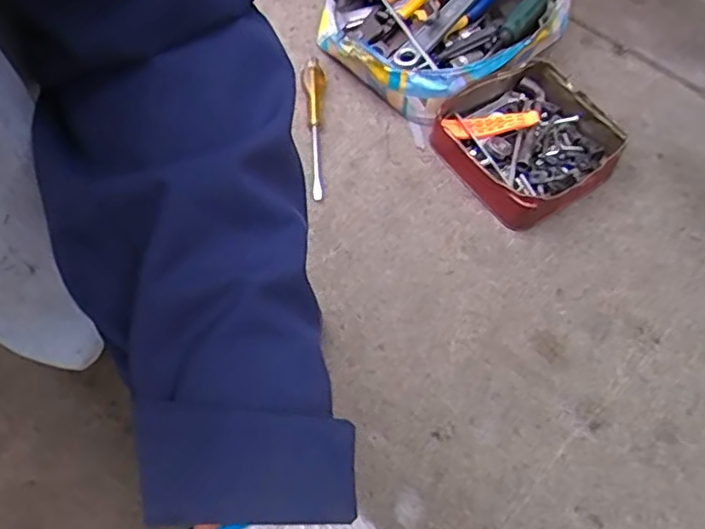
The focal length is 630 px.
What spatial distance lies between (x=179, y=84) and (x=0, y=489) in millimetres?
420

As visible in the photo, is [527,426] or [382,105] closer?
[527,426]

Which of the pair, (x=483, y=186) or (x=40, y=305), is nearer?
(x=40, y=305)

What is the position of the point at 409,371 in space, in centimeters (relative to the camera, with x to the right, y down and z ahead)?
(5.1, 9.7, 56.9)

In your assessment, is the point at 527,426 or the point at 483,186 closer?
the point at 527,426

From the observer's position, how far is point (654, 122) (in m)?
0.70

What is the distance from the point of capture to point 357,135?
714mm

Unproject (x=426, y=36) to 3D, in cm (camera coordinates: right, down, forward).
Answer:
(8.7, -26.9, 73.9)

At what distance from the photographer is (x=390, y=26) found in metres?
0.76

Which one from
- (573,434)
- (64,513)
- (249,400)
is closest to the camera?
(249,400)

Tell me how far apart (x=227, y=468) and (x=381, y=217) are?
0.47m

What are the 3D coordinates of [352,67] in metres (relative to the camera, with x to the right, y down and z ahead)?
(-0.001, -0.231, 0.737)

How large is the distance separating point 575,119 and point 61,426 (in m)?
0.59

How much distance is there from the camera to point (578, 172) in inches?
25.88

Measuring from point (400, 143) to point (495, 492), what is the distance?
382 mm

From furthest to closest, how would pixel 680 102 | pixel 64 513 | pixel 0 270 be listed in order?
1. pixel 680 102
2. pixel 64 513
3. pixel 0 270

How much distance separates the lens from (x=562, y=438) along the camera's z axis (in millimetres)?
539

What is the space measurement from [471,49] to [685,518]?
21.49 inches

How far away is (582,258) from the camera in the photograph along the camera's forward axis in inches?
24.59

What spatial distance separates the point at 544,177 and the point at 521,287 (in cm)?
12.9

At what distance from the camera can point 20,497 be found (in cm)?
49.6

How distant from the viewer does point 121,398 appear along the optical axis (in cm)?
54.3

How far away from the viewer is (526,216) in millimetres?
627
